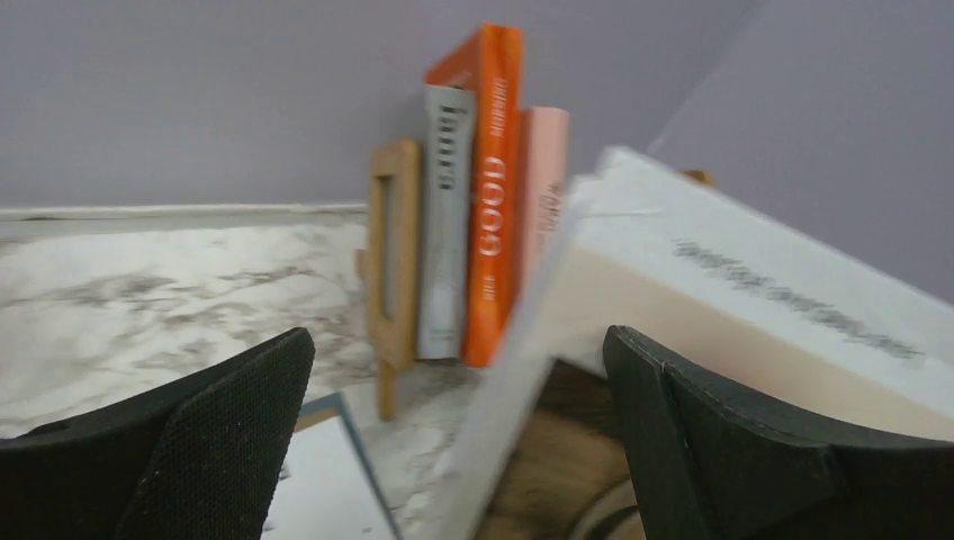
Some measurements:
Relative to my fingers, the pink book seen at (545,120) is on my right.
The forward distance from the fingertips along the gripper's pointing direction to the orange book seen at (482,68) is 0.284 metres.
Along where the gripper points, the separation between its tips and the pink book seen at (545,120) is 0.286 metres.
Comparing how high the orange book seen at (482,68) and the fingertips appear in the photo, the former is higher.
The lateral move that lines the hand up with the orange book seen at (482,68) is 0.010 metres to the right.
